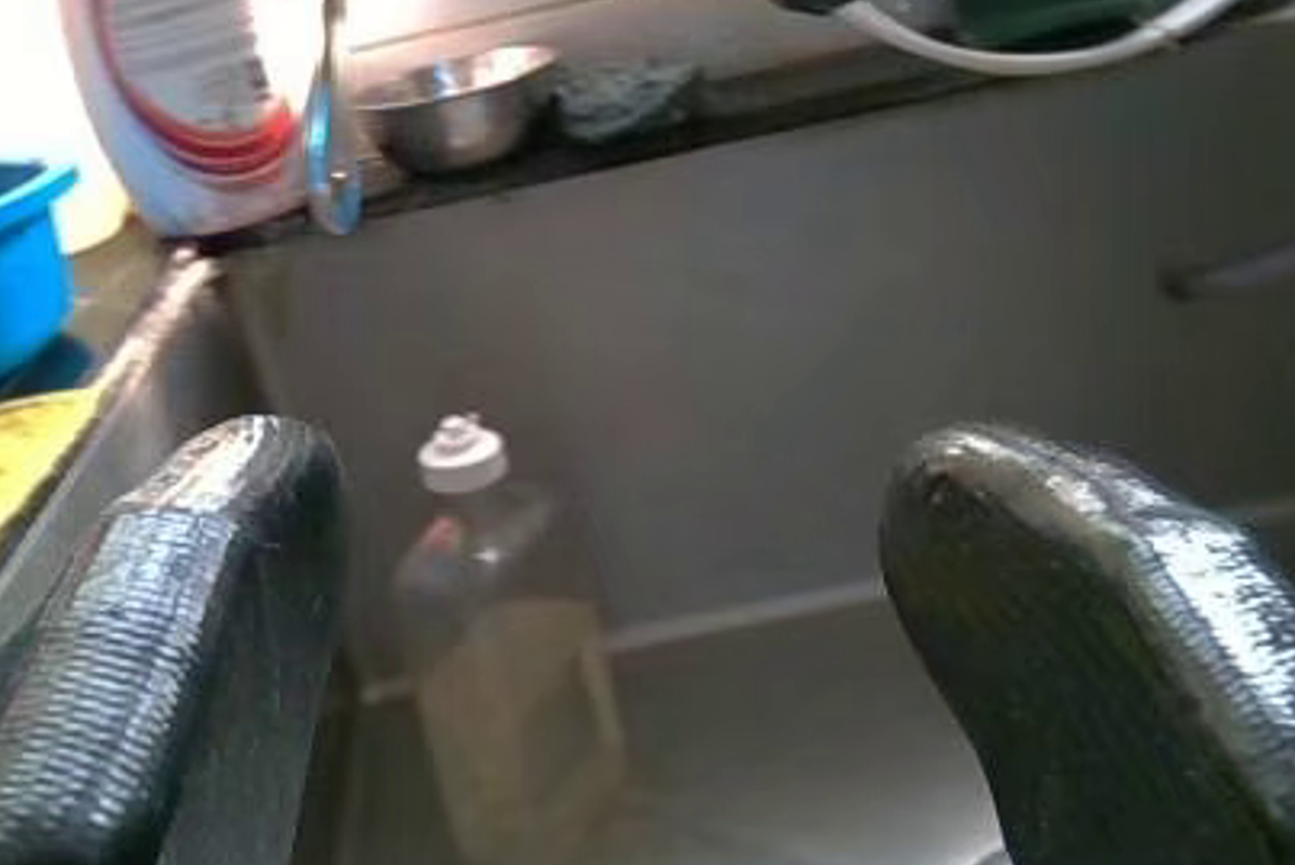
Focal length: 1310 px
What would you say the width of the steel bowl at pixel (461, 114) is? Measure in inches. 2.9 in
